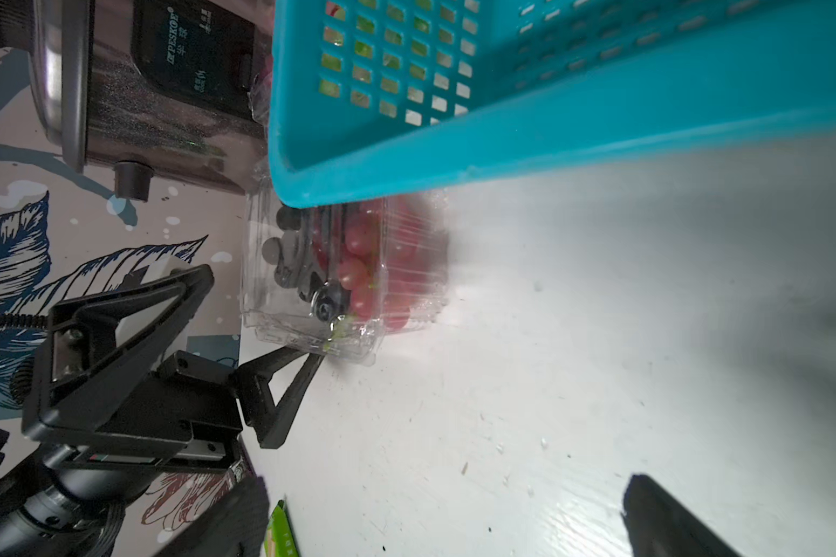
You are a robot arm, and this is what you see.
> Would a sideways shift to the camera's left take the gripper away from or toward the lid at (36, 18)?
Toward.
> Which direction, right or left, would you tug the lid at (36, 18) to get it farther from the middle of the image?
Left.
